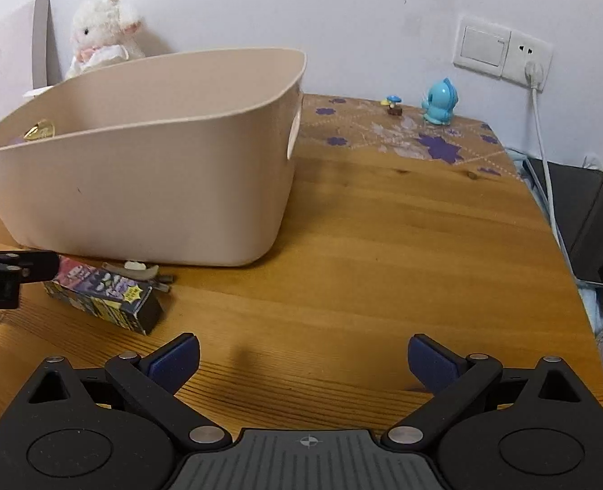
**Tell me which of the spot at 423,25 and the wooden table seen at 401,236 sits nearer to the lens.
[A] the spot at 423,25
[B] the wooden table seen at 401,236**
[B]

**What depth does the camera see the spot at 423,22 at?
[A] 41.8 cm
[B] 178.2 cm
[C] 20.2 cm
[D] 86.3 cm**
[A]

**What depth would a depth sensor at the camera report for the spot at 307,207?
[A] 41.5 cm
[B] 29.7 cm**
[B]

